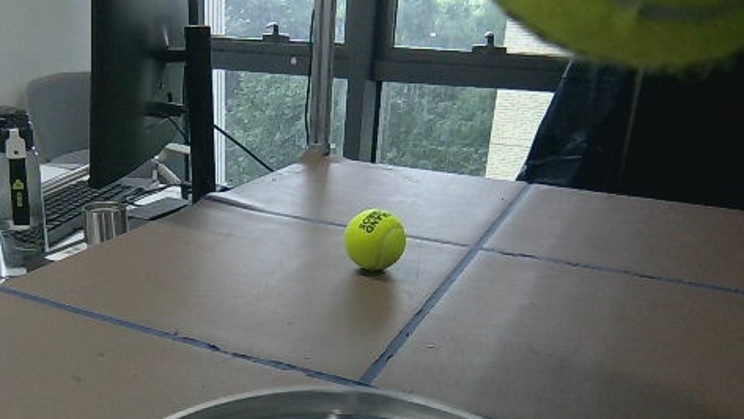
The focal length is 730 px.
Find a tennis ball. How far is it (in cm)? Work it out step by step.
Location: (373, 235)
Opposite edges: (375, 208), (375, 270)
Span in pixels = 270 - 208 = 62 px
Physical span ≈ 6.7 cm
Depth = focal length * physical span / span in pixels = 730 * 6.7 / 62 = 78.9 cm
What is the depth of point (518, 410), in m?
0.546
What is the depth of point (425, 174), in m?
1.282
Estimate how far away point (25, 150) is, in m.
0.951
